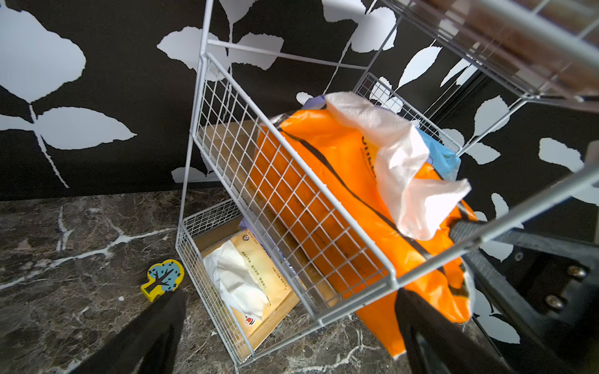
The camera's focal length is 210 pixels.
(1) If this were one lens of a stereo pair, which would show the smaller disparity between left and right images: the pale yellow pack located at (269,269) or the tissue located at (398,169)?
Solution: the pale yellow pack
(2) With x set to the tissue located at (398,169)'s center column, would img[:, :x] contain the pale yellow pack located at (269,269)'s center?
Solution: yes
(3) Which edge should a side-to-side scan start from, right or left, if the tissue located at (398,169) is meant to come ahead of the pale yellow pack located at (269,269)?
Solution: right
(4) Reading the photo as a north-up map, which of the pale yellow pack located at (269,269) or the tissue located at (398,169) would you reach first when walking in from its southern edge?
Solution: the pale yellow pack
(5) If the tissue located at (398,169) were perfectly sharp in this shot, would any blur on the pale yellow pack located at (269,269) come from it being in front of the focus or behind the focus?
Solution: behind the focus
